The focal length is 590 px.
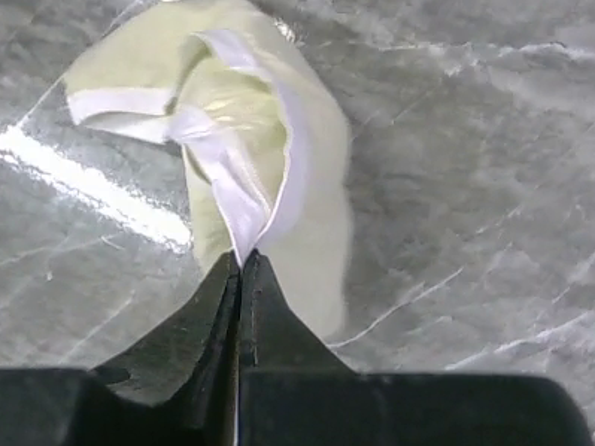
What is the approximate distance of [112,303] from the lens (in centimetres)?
35.3

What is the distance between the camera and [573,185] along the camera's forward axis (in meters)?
0.32

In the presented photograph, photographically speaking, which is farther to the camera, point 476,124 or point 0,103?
point 0,103

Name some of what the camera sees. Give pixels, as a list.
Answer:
- underwear (225,132)

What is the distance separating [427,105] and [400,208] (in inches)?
2.27

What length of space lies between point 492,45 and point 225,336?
0.882 ft

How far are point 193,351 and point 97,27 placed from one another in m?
0.30

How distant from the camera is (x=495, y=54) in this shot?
1.021ft

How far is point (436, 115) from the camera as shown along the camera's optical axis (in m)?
0.32

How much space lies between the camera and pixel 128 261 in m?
0.35

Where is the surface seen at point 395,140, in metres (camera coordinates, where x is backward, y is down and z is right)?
(-0.322, -0.045, 0.053)

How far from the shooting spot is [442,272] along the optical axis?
328 millimetres

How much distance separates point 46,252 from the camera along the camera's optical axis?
35.4 centimetres

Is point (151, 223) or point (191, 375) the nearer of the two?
point (191, 375)

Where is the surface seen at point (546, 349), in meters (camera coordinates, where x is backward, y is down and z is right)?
(-0.326, 0.068, 0.134)

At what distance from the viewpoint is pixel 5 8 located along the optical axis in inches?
13.39

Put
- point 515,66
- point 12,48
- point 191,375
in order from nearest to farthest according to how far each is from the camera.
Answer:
point 191,375 → point 515,66 → point 12,48
